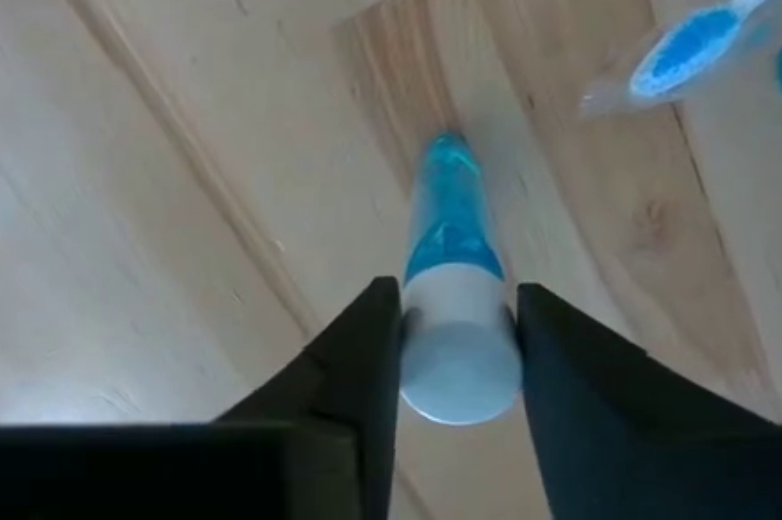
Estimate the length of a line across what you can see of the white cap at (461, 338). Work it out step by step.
True size ≈ 2.7 cm
Edge pixels: (461, 264), (461, 424)
Apparent size = 424 - 264 = 160 px
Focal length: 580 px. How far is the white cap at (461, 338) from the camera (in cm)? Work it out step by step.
Depth = focal length * true size / apparent size = 580 * 2.7 / 160 = 9.8 cm
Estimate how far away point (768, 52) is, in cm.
17.7
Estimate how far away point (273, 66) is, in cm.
18.4
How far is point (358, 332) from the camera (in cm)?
8.3
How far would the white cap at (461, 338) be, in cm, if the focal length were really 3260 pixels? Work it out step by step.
Depth = focal length * true size / apparent size = 3260 * 2.7 / 160 = 55.0 cm
